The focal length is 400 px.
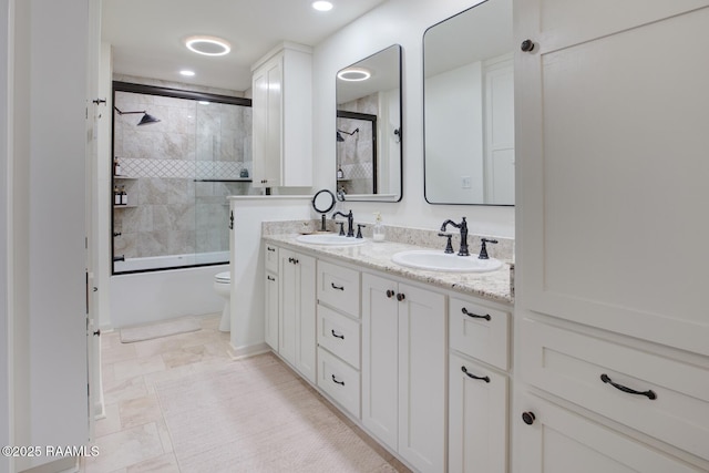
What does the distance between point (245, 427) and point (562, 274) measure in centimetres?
171

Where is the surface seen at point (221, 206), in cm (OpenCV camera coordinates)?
(-148, -33, 447)

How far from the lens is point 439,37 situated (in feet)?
7.18

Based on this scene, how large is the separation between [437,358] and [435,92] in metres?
1.45

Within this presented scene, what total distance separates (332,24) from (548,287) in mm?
2623

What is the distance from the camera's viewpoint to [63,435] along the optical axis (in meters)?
1.60

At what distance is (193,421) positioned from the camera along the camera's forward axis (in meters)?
2.09

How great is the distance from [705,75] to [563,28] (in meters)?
0.34

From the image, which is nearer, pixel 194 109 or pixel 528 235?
pixel 528 235

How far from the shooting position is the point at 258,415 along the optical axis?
214 cm

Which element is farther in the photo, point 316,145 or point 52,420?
point 316,145

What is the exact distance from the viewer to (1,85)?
99cm

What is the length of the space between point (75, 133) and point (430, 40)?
178 cm

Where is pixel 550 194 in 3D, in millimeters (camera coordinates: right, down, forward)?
(506, -109, 1043)

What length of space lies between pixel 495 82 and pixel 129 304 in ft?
11.2

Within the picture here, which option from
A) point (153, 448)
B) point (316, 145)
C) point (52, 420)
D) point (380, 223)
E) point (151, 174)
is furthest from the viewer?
point (151, 174)

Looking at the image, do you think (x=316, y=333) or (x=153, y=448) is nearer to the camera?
(x=153, y=448)

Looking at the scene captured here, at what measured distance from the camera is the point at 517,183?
1.13 metres

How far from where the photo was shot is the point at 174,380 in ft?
8.39

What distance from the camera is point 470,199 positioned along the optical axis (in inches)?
81.6

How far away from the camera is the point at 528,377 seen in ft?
3.64

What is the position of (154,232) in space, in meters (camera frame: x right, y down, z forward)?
(-2.15, -0.05, 4.34)

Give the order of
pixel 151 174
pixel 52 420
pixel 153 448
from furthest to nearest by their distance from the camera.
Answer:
pixel 151 174 → pixel 153 448 → pixel 52 420
